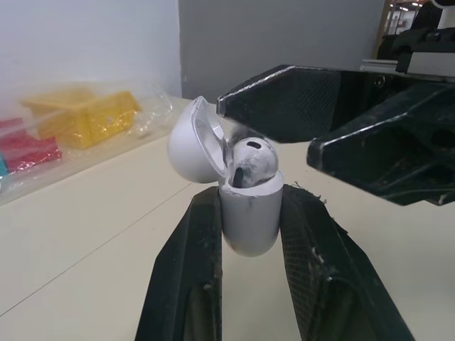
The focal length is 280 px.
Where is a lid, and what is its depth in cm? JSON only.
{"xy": [196, 143], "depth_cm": 7.3}
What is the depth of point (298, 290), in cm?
7.2
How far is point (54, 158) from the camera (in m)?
0.415
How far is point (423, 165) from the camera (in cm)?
7.0
